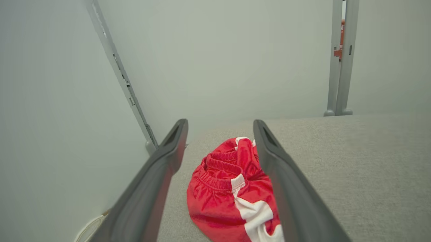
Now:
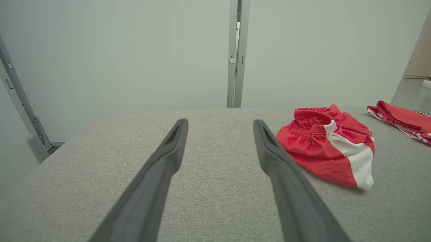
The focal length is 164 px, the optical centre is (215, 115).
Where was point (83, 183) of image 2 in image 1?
hidden
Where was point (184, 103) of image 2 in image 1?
[272, 107]
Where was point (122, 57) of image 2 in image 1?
[210, 66]
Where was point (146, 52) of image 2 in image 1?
[233, 58]
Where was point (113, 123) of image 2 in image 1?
[217, 138]
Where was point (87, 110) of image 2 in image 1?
[181, 117]
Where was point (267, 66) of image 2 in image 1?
[389, 51]
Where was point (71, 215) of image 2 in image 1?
out of view
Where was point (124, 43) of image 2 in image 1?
[212, 52]
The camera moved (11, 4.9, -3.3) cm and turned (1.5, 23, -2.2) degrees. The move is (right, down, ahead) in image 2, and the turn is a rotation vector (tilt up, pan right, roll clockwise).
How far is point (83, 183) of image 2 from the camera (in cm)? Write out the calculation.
Same point in image 1: hidden, so can't triangulate
Estimated depth ≈ 26.9 cm
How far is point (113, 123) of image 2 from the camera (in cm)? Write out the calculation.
Same point in image 1: (217, 138)
Lens distortion: small
With the camera's turn undone = (217, 138) rotated by (-1.5, -23, 2.2) degrees = (147, 143)
Parallax in x = 147 - 113 = 34 px
Pixels from centre = 147 - 215 = -68 px
Depth = (focal length · move right - pixels from centre · move ahead) / parallax = (164 · 11 - (-68) · (-3.3)) / 34 = (1804 - 224.4) / 34 = 1579.6 / 34 = 46.5 cm
